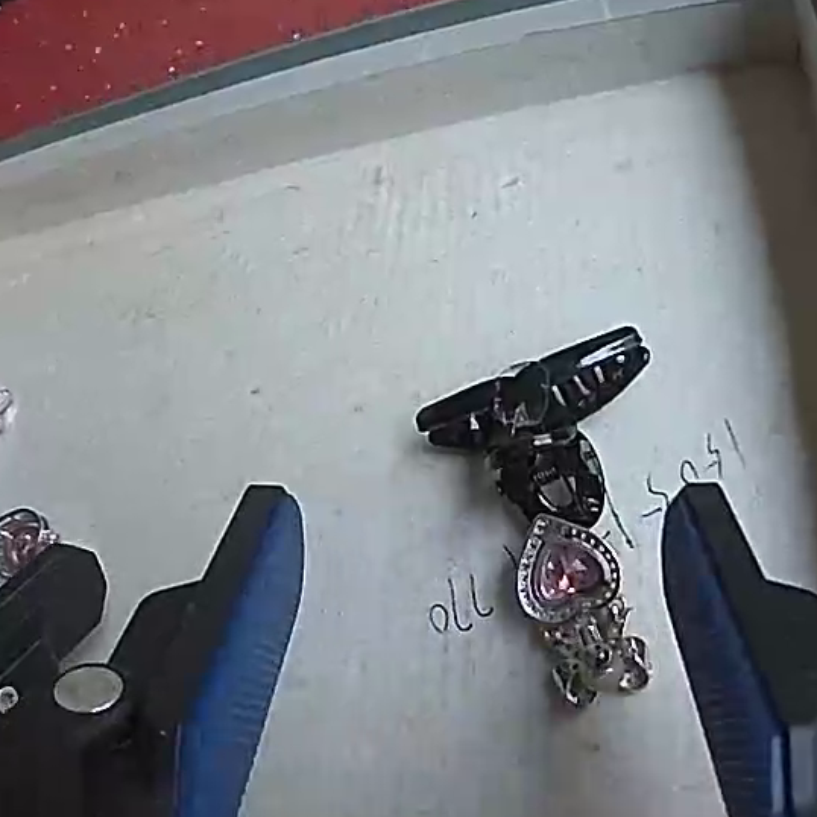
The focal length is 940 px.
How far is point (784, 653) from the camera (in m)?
0.081
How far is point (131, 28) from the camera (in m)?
0.327
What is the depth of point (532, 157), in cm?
21.4
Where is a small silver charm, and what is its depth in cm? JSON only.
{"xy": [17, 530], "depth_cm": 19.7}
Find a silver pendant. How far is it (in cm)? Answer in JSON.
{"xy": [574, 606], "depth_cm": 14.9}
